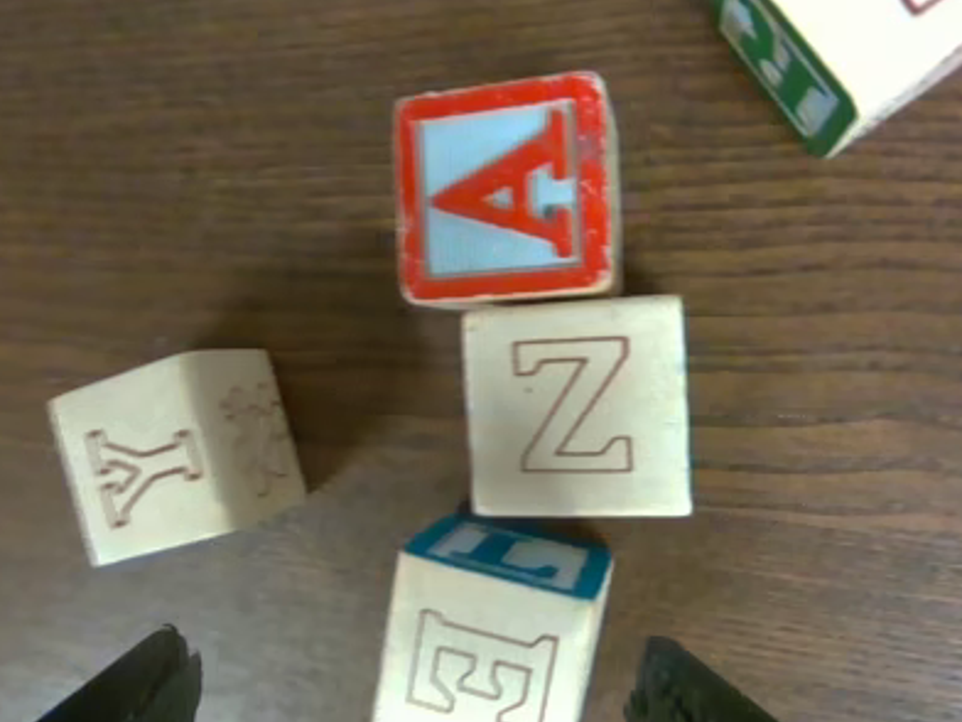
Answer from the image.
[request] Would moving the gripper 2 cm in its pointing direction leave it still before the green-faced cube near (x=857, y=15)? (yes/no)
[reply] Yes
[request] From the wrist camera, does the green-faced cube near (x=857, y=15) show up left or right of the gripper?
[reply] Right
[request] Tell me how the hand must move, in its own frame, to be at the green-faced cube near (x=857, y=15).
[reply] Right by 5.6 cm, up by 7.2 cm, forward by 3.7 cm
